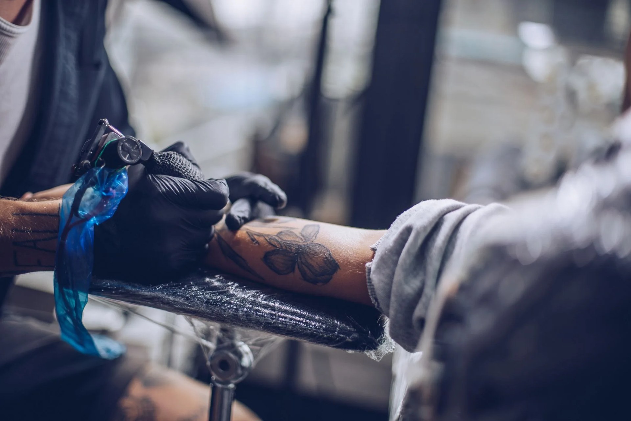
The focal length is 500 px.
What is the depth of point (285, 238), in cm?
60.1
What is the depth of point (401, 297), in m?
0.49
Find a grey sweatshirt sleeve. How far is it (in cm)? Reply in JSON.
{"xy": [421, 260], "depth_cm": 49.4}
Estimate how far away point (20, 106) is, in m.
0.70
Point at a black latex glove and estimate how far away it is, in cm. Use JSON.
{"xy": [161, 220], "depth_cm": 52.8}
